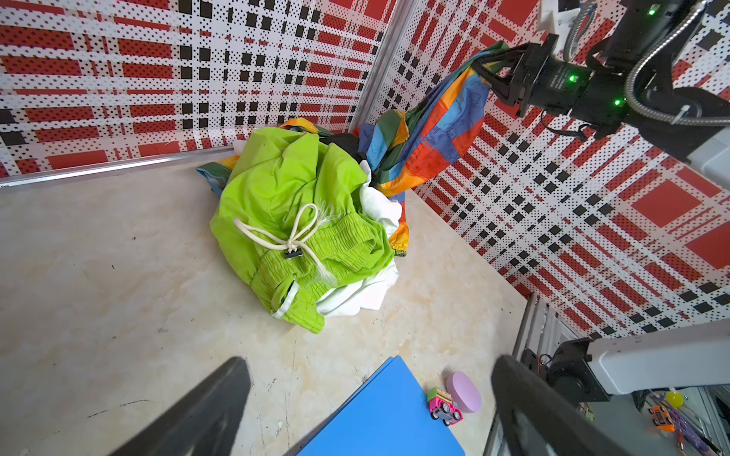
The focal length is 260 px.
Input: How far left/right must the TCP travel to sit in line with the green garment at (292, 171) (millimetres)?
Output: 113 mm to the left
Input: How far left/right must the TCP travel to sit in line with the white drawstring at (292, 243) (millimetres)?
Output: 99 mm to the left
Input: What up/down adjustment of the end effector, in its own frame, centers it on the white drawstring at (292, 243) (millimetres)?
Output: 85 mm down
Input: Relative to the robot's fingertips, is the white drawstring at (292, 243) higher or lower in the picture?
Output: Higher
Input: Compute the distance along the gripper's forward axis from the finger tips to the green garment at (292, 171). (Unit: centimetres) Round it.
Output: Approx. 33 cm
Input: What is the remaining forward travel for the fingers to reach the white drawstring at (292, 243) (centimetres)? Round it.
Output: Approx. 24 cm
